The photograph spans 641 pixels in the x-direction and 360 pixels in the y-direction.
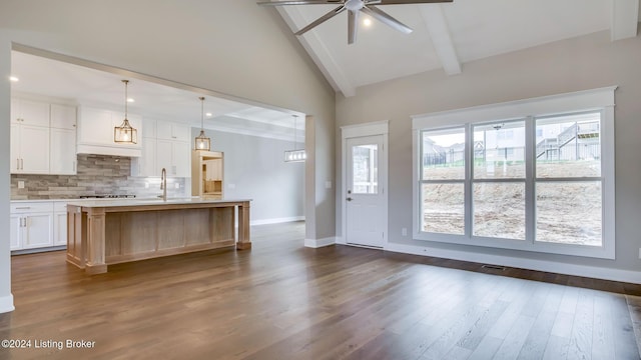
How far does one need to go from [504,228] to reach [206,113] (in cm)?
604

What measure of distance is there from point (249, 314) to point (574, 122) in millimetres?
4424

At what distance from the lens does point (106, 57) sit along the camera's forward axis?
3.50 meters

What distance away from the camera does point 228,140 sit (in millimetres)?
8961

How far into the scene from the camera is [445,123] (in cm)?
515

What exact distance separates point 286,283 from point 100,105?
5.36 meters

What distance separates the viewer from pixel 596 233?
406 cm

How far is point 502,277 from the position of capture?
4.07 m

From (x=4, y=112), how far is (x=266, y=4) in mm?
2533

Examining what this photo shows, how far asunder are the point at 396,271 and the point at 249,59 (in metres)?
3.60

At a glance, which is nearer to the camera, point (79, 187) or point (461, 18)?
point (461, 18)

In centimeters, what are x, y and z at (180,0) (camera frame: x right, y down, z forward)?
(-171, -219, 414)

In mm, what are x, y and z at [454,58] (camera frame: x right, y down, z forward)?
(1901, -1730, 4828)

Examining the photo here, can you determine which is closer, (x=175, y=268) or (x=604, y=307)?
(x=604, y=307)

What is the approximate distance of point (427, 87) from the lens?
5.34 m

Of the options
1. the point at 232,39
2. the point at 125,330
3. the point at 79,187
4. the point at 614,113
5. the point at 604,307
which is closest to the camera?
the point at 125,330

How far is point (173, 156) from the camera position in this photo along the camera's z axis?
773 centimetres

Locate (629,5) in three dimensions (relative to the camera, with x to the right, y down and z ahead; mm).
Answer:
(3274, -1852, 3598)

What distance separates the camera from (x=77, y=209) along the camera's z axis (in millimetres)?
4609

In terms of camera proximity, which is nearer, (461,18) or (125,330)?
(125,330)

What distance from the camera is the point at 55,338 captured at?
2.42 meters

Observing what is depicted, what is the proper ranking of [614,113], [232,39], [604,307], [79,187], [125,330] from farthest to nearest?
[79,187] → [232,39] → [614,113] → [604,307] → [125,330]

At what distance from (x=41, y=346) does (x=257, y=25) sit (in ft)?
14.9
